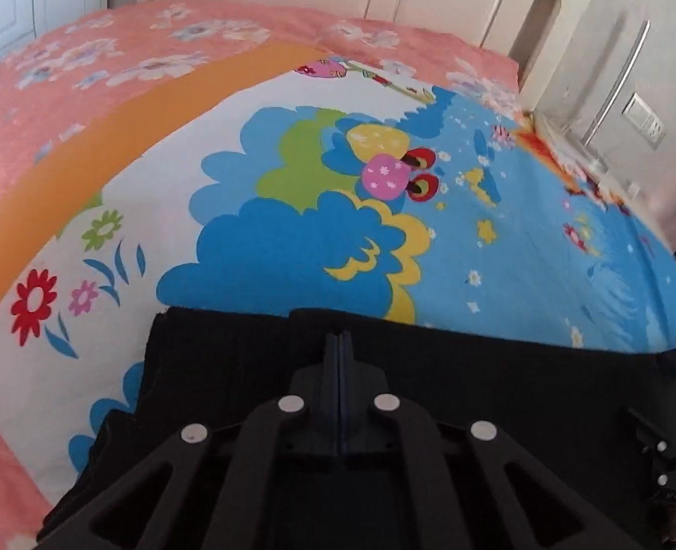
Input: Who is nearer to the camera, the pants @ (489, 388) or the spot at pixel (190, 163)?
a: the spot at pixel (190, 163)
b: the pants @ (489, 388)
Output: b
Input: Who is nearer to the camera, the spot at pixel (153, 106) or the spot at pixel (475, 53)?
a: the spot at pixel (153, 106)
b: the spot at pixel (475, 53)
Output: a
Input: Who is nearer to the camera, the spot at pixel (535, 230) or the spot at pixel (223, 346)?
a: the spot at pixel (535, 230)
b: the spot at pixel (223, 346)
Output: b
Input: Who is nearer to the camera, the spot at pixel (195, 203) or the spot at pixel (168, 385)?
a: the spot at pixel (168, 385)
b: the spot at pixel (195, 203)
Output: a
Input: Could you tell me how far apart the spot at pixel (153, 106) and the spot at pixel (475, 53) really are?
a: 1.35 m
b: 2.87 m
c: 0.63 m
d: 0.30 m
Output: c
